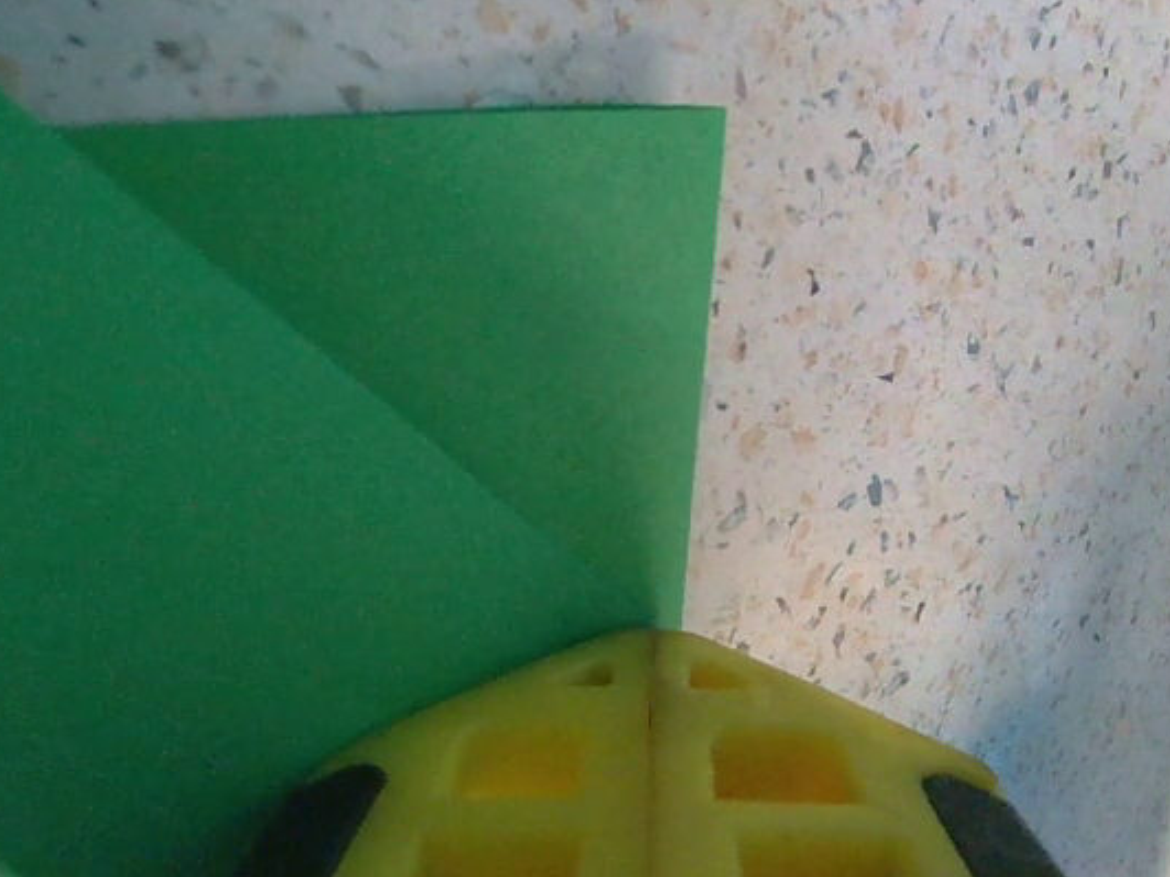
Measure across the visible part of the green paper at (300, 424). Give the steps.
True size ~ 5.1 cm
Opposite edges: (270, 801), (325, 120)
Size in the image = sqrt((325 - 270)**2 + (801 - 120)**2) = 683 px
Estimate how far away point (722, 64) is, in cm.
8.0
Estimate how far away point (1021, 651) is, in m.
0.163
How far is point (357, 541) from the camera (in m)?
0.064
